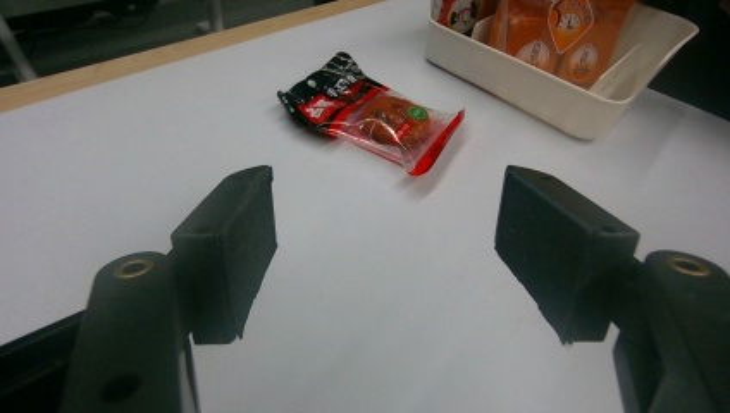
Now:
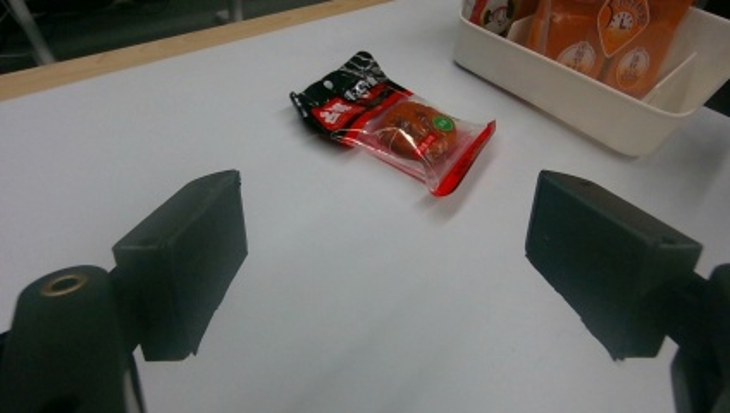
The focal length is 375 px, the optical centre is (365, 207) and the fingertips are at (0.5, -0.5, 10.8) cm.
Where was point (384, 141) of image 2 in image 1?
[365, 131]
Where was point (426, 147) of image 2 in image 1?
[402, 134]
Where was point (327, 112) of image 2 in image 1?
[312, 108]
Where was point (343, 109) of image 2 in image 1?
[326, 104]
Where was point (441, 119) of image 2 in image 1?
[415, 109]
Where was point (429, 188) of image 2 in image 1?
[407, 170]
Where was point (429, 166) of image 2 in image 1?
[406, 151]
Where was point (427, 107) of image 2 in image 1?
[403, 100]
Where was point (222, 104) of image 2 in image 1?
[216, 104]
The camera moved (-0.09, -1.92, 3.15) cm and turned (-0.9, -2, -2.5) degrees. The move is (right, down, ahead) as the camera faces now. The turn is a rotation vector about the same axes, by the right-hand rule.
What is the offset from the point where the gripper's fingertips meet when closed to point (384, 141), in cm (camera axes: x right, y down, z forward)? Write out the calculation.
Same point in image 1: (365, 131)
Lens distortion: small
Corrected for the turn = (365, 131) rotated by (0.9, 2, 2.5) degrees = (382, 125)
Shift in y = 125 - 141 = -16 px
Pixels from centre = 125 - 207 = -82 px
Depth = (focal length × move down - pixels from centre × move ahead) / shift = (375 × (-1.92) - (-82) × 3.15) / (-16) = (-720 - (-258.3)) / (-16) = -461.7 / (-16) = 28.9 cm
Right of the camera = (x - centre x) × depth / focal length = (384 - 365) × 28.9 / 375 = 1.5 cm
Down from the camera = (y - centre y) × depth / focal length = (141 - 207) × 28.9 / 375 = -5.1 cm
From the fingertips = (right, down, depth) - fingertips = (1.5, -5.1, 28.9) - (0.5, -0.5, 10.8) = (1.0, -4.6, 18.1) cm
Is that point where the fingertips would close? no
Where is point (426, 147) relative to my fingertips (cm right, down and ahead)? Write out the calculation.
Same point in image 1: (402, 134)
Lens distortion: small
Corrected for the turn = (402, 134) rotated by (0.9, 2, 2.5) degrees = (419, 130)
Shift in y = 130 - 147 = -17 px
Pixels from centre = 130 - 207 = -77 px
Depth = (focal length × move down - pixels from centre × move ahead) / shift = (375 × (-1.92) - (-77) × 3.15) / (-17) = (-720 - (-242.55)) / (-17) = -477.45 / (-17) = 28.1 cm
Right of the camera = (x - centre x) × depth / focal length = (426 - 365) × 28.1 / 375 = 4.6 cm
Down from the camera = (y - centre y) × depth / focal length = (147 - 207) × 28.1 / 375 = -4.5 cm
From the fingertips = (right, down, depth) - fingertips = (4.6, -4.5, 28.1) - (0.5, -0.5, 10.8) = (4.1, -4.0, 17.3) cm
Is that point where the fingertips would close? no
